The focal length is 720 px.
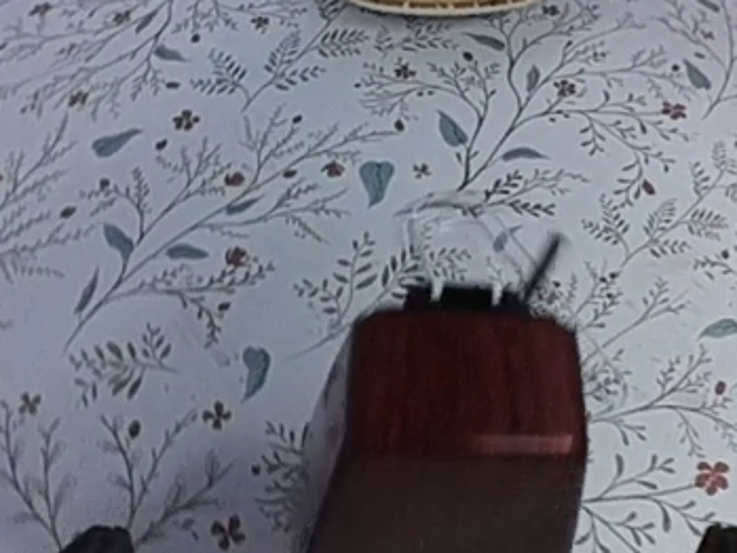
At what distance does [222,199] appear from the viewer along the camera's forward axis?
38.7 cm

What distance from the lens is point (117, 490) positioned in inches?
11.57

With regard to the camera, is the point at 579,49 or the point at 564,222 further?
the point at 579,49

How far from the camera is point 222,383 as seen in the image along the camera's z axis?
1.068 ft

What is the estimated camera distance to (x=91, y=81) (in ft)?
1.453

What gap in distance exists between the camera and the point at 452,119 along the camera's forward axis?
425mm

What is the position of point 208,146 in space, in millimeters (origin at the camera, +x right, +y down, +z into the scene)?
(-94, -75, 410)

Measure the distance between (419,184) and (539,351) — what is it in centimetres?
28.9

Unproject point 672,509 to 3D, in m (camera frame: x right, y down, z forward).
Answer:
(0.133, 0.106, 0.290)

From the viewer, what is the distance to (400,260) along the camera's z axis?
36.6cm

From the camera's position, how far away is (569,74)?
1.491 ft

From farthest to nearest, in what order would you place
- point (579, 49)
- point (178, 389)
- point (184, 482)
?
point (579, 49)
point (178, 389)
point (184, 482)

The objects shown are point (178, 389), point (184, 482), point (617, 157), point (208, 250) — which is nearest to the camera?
point (184, 482)

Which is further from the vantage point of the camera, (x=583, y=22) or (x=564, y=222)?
(x=583, y=22)

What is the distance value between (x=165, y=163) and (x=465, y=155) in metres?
0.174

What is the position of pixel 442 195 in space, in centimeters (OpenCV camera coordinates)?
(4.0, -4.4, 39.1)

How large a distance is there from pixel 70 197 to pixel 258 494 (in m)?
0.204

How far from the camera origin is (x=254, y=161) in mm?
404

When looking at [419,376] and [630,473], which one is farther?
[630,473]

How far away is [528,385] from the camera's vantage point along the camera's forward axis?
11.1 centimetres

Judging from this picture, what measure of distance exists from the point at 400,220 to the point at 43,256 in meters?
0.194

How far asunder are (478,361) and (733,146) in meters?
0.389

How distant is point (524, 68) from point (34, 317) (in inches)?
13.30
